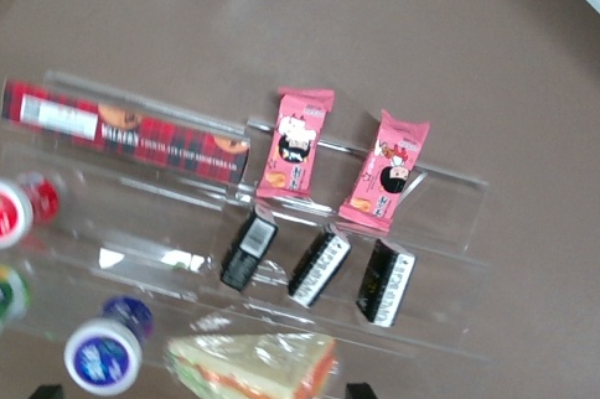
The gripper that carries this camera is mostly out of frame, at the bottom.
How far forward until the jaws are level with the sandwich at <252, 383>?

20.7 centimeters

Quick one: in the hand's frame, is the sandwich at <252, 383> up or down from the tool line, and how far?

Down: 9.8 centimeters

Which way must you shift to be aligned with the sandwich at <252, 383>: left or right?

Right

